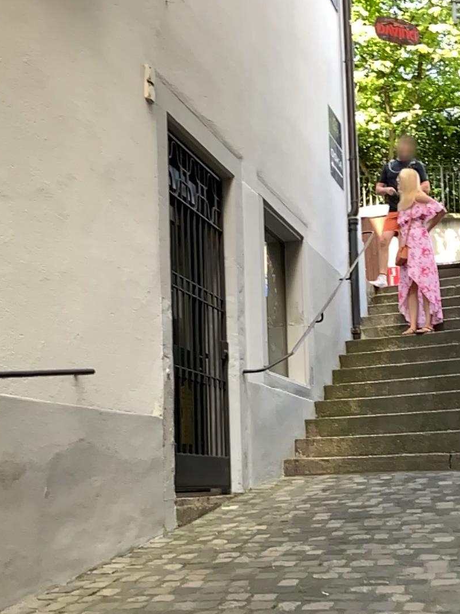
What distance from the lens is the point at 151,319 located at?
4.72 metres

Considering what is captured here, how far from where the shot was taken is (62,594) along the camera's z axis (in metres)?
3.44

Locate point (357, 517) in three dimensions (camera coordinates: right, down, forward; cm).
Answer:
(65, 106, 454)

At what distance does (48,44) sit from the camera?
4.09 metres

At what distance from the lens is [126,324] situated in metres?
4.44

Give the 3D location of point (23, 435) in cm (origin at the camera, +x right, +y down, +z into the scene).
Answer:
(-80, 50, 357)

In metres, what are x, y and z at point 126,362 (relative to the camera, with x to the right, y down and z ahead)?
(-0.50, 0.27, 4.41)

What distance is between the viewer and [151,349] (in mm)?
4694

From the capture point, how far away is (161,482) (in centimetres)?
469

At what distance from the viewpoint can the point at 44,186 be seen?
3925mm

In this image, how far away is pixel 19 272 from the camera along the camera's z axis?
12.1ft

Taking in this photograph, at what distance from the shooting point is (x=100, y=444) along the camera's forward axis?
411 cm
